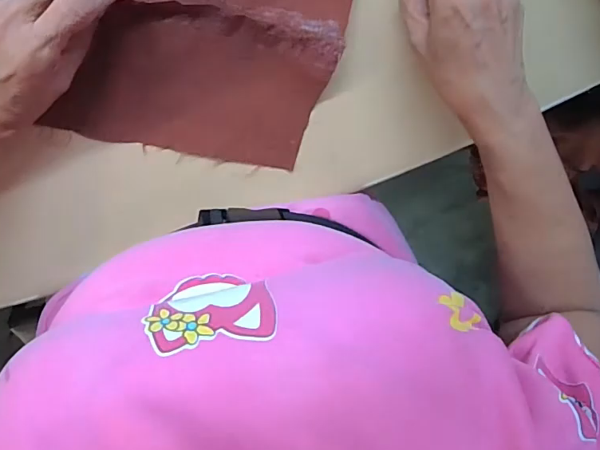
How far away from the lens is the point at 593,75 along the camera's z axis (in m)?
0.367

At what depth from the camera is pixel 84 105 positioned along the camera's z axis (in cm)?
25.1

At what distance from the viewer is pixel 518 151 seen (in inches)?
10.47

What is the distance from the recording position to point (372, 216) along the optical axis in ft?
1.141

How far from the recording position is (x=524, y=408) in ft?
0.639

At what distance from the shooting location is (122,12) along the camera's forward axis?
22.4 centimetres

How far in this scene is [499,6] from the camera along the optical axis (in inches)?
9.04

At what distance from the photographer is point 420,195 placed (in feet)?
4.407

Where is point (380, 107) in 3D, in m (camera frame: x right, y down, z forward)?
(0.055, -0.074, 0.313)

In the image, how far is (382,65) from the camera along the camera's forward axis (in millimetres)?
296

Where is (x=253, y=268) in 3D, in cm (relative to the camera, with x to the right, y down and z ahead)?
(-2.3, 2.2, 24.6)

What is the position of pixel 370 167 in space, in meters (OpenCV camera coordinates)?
(0.050, -0.039, 0.338)
